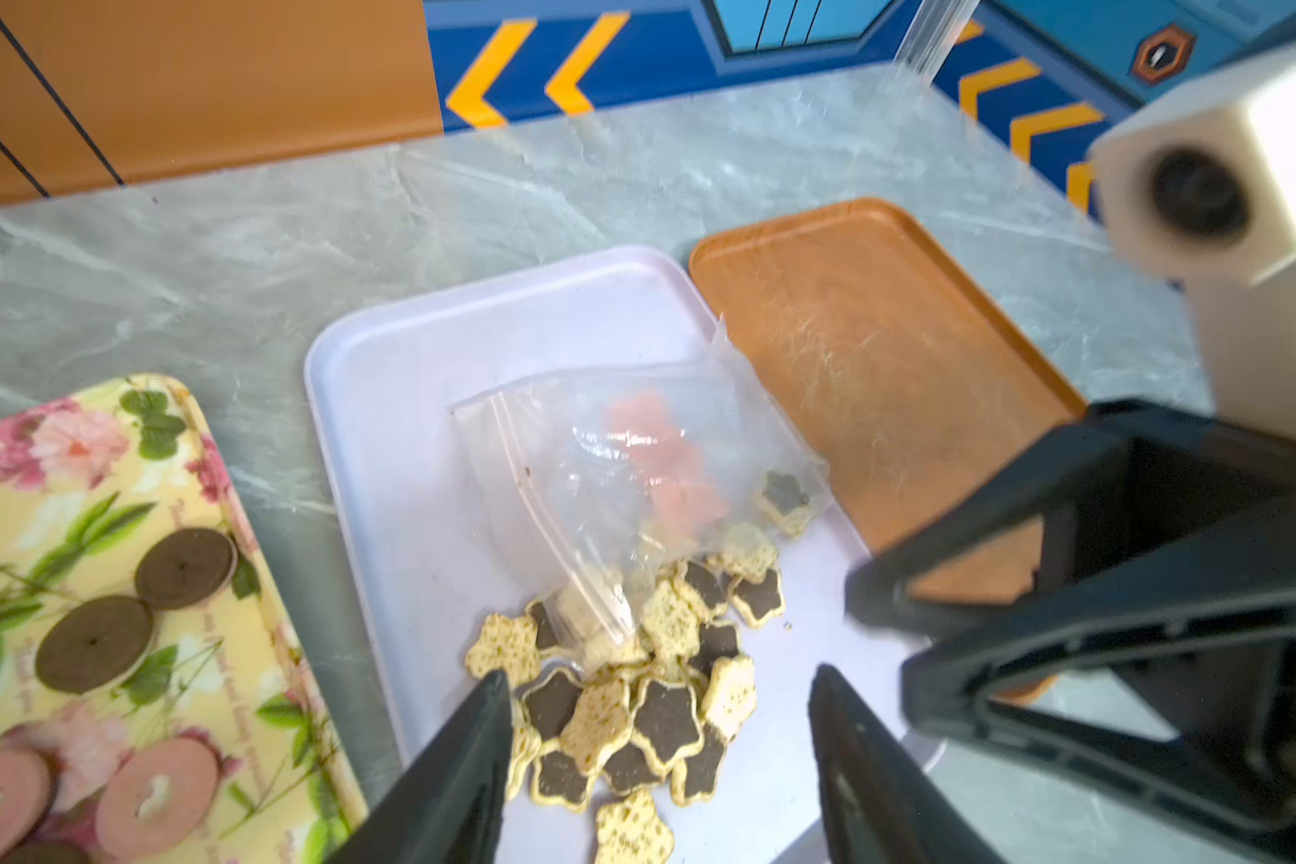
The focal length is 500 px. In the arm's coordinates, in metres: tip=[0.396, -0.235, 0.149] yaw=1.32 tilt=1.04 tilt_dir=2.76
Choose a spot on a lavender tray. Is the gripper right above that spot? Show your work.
Lavender tray: pixel (400, 453)
Where the gripper would land: (603, 718)
Gap right in the image ≈ -0.103 m
Gap up in the image ≈ 0.107 m
Image right, in the arm's axes = (cos(yaw), sin(yaw)) = (cos(1.32), sin(1.32)) = (0.248, 0.969)
Image up, in the arm's axes = (-sin(yaw), cos(yaw)) = (-0.969, 0.248)
Move = gap right · image right + gap up · image up = -0.103 · (0.248, 0.969) + 0.107 · (-0.969, 0.248) = (-0.129, -0.073) m
Target = tip + move = (0.396, -0.235) + (-0.129, -0.073) = (0.267, -0.308) m
Length of the move = √((-0.129)² + (-0.073)²) = 0.148 m
Lined up (within 0.02 m)? 0.148 ≥ 0.02, so no
